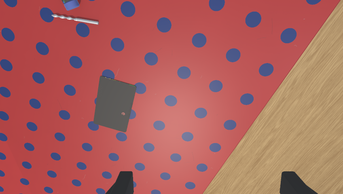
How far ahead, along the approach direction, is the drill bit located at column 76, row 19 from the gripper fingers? About 0.210 m along the axis.
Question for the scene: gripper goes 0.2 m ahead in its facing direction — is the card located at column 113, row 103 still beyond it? Yes.
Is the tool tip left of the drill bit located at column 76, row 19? No.
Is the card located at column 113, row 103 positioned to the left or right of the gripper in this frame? Left.
